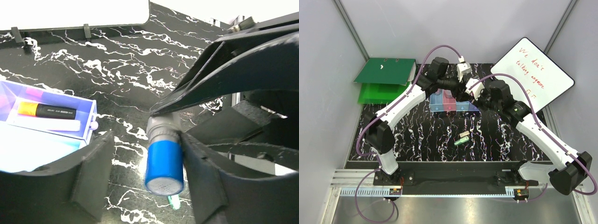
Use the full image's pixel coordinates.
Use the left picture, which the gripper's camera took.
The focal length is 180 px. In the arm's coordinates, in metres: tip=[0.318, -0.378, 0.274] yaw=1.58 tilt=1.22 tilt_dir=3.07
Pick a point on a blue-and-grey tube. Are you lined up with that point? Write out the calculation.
Blue-and-grey tube: pixel (163, 163)
Going straight down, the gripper lands at: (147, 137)
Gap right in the picture: about 0.006 m
Gap up in the picture: about -0.023 m
Picture right, in the arm's axes = (cos(yaw), sin(yaw)) = (cos(1.58), sin(1.58)) = (-0.009, 1.000)
Picture up, in the arm's axes = (-sin(yaw), cos(yaw)) = (-1.000, -0.009)
Move = gap right * picture right + gap up * picture up = 0.006 * (-0.009, 1.000) + (-0.023) * (-1.000, -0.009) = (0.023, 0.006) m
Target = tip + move = (0.318, -0.378) + (0.023, 0.006) = (0.341, -0.372) m
Distance to move = sqrt(0.023^2 + 0.006^2) = 0.024 m
Lined up (within 0.02 m)? 0.024 >= 0.02, so no
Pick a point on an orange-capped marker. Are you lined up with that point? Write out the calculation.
Orange-capped marker: pixel (46, 110)
Going straight down, the gripper lands at: (147, 137)
Gap right in the picture: about -0.157 m
Gap up in the picture: about 0.094 m
Picture right, in the arm's axes = (cos(yaw), sin(yaw)) = (cos(1.58), sin(1.58)) = (-0.009, 1.000)
Picture up, in the arm's axes = (-sin(yaw), cos(yaw)) = (-1.000, -0.009)
Move = gap right * picture right + gap up * picture up = -0.157 * (-0.009, 1.000) + 0.094 * (-1.000, -0.009) = (-0.093, -0.158) m
Target = tip + move = (0.318, -0.378) + (-0.093, -0.158) = (0.225, -0.536) m
Distance to move = sqrt((-0.093)^2 + (-0.158)^2) = 0.183 m
Lined up (within 0.02 m)? 0.183 >= 0.02, so no
